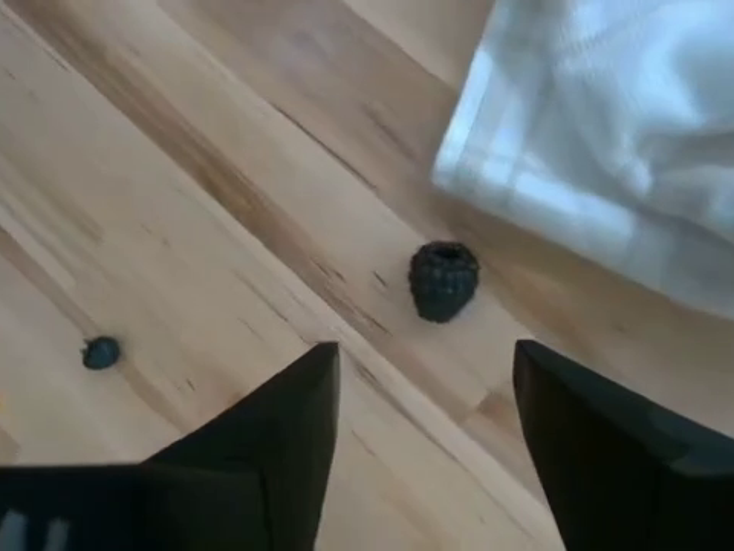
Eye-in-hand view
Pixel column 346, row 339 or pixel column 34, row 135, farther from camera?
pixel column 34, row 135
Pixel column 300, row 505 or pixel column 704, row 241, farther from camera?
pixel column 704, row 241
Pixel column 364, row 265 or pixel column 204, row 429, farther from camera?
pixel column 364, row 265
